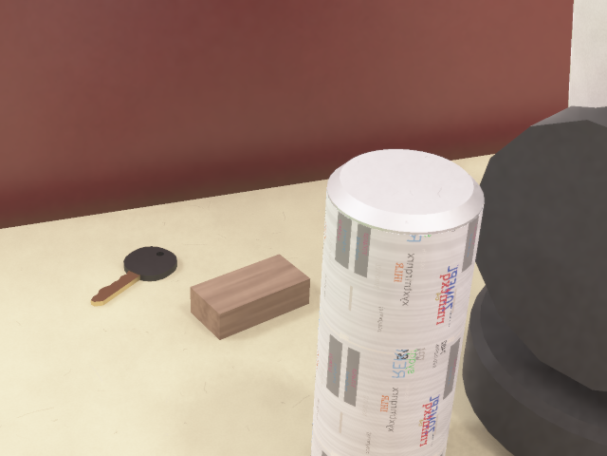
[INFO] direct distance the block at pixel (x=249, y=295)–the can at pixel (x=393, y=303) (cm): 15.9
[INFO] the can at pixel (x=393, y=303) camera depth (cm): 33.2
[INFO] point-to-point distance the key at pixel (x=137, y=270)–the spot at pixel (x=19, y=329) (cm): 6.8
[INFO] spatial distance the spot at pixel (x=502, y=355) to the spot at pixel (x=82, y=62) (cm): 27.8
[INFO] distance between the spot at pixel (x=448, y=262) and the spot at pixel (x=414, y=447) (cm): 8.1
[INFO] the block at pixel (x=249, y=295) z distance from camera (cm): 48.1
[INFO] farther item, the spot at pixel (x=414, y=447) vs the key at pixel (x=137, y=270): key at pixel (x=137, y=270)
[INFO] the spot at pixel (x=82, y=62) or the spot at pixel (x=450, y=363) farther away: spot at pixel (x=82, y=62)
